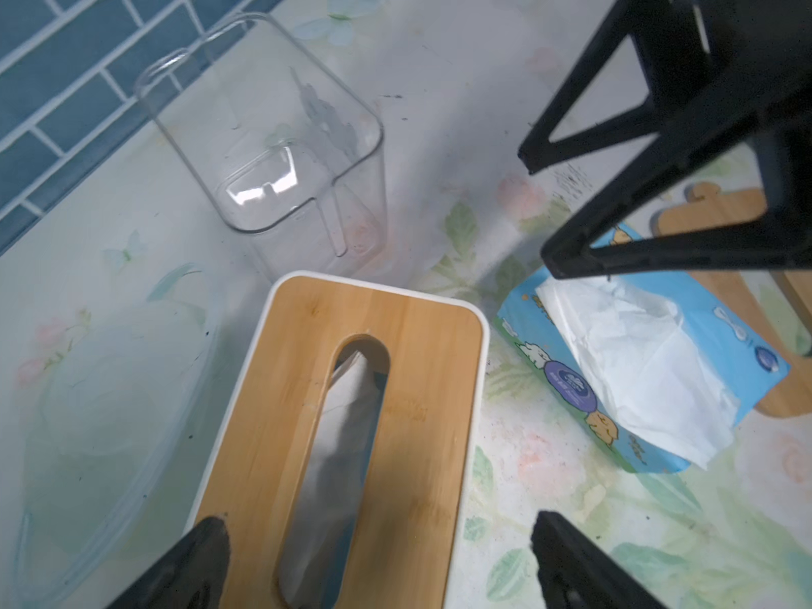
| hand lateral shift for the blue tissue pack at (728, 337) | 200 mm to the right |
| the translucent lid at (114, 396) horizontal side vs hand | left |
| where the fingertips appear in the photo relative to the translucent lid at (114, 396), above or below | below |
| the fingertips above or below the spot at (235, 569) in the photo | above |
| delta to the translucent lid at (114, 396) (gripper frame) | 224 mm to the left, 91 mm down and 170 mm forward |
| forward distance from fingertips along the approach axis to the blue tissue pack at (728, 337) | 111 mm |
